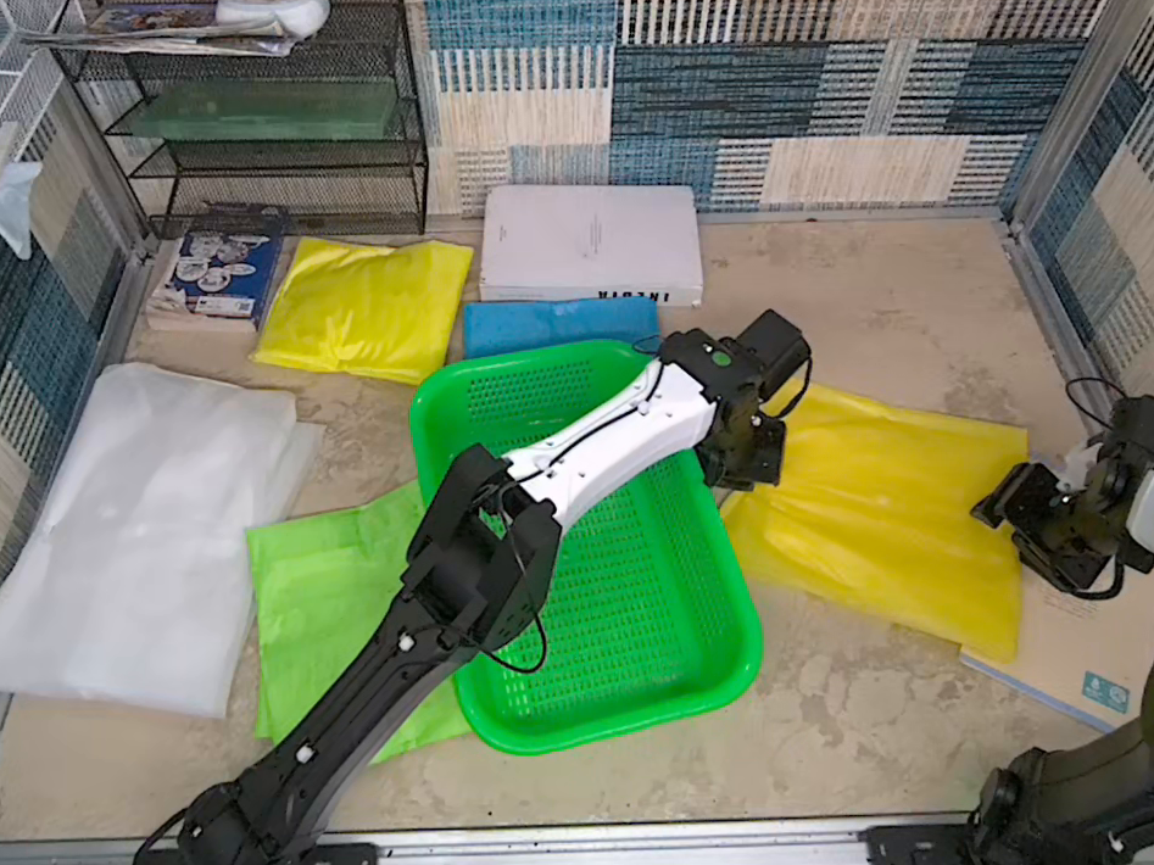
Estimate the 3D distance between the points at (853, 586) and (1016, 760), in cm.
22.2
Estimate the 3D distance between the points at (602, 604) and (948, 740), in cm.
32.7
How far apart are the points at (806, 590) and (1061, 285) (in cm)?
58.8
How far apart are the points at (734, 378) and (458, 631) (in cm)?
28.8
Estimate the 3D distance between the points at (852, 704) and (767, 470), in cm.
22.3
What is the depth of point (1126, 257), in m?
1.06
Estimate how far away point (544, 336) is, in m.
1.08
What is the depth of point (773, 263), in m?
1.19
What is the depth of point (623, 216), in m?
1.20
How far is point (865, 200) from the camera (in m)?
1.26
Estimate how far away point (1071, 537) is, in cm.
78.9
